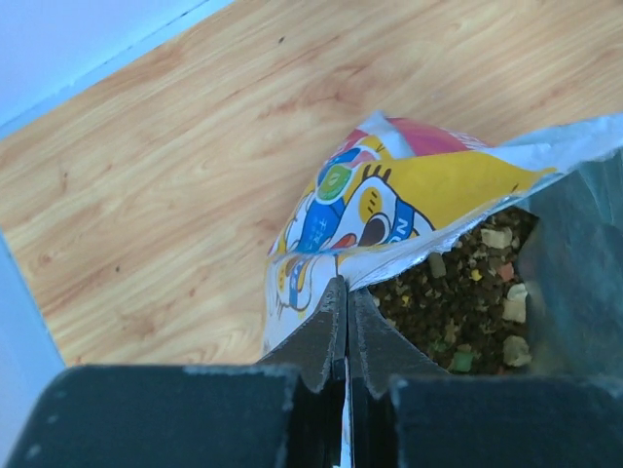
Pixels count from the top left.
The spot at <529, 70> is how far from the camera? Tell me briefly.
Roughly 41.8cm.
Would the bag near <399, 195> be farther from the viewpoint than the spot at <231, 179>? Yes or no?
No
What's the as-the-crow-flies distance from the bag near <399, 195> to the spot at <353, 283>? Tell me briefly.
My estimate is 4.6cm.
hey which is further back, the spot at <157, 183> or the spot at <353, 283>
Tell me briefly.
My answer is the spot at <157, 183>.
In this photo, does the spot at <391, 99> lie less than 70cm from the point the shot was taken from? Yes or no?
Yes
